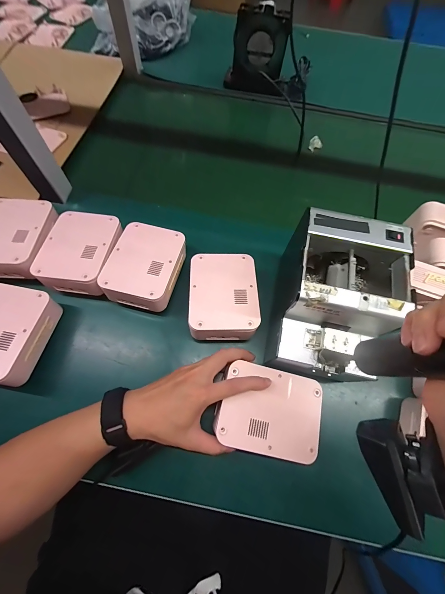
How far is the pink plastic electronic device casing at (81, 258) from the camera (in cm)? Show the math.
Endpoints: (87, 212), (62, 291)
Actual size ≈ 13.1 cm
Size in pixels = sqrt((87 - 62)^2 + (291 - 212)^2) = 83 px
Focal length ≈ 250 px
Distance = focal length * actual size / size in pixels = 250 * 13.1 / 83 = 39.5 cm
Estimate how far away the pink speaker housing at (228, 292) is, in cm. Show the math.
Endpoints: (224, 253), (224, 341)
Actual size ≈ 13.1 cm
Size in pixels = 341 - 253 = 88 px
Distance = focal length * actual size / size in pixels = 250 * 13.1 / 88 = 37.2 cm
